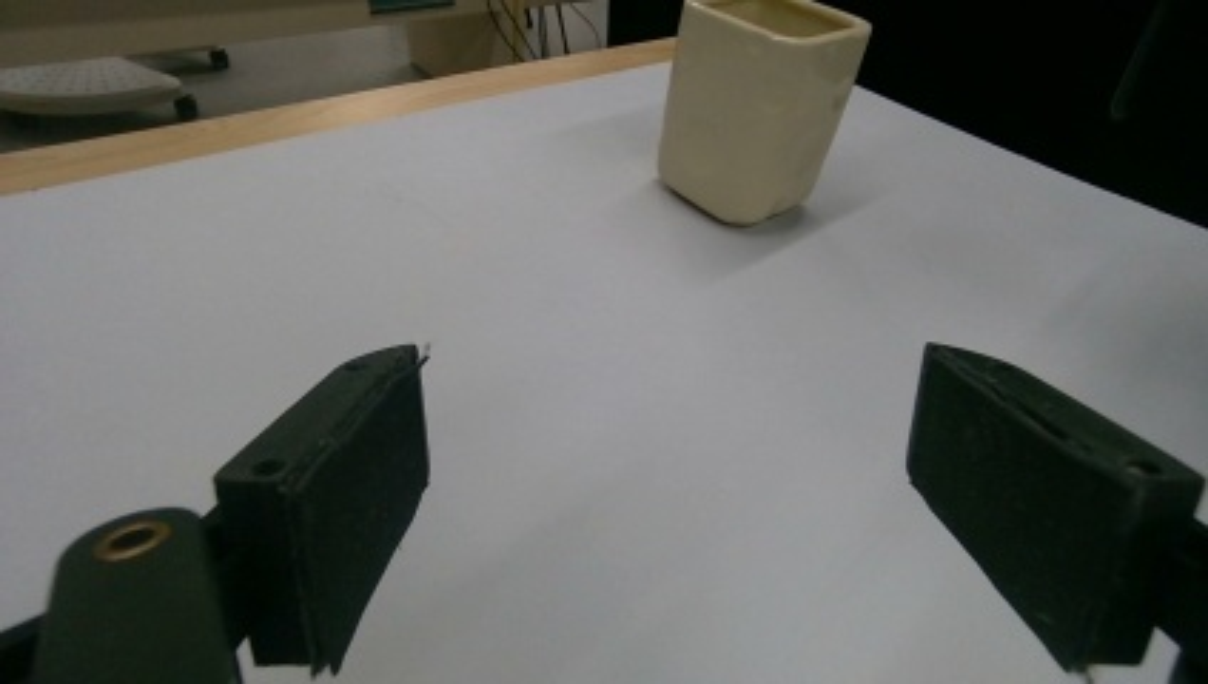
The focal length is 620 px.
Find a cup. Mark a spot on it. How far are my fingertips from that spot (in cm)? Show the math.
Where the fingertips would meet: pixel (657, 383), depth ~ 11.4 cm
Cup: pixel (770, 52), depth ~ 29.3 cm
Forward = object depth - fingertip depth = 29.3 - 11.4 = 17.9 cm
Right of the fingertips ~ 6.9 cm
Down from the fingertips ~ -14.5 cm
Straight-line distance = sqrt(forward**2 + right**2 + down**2) = sqrt(17.9**2 + 6.9**2 + (-14.5)**2) = 24.0 cm
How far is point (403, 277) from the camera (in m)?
0.300
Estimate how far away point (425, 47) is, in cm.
194.3
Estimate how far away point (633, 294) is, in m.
0.309
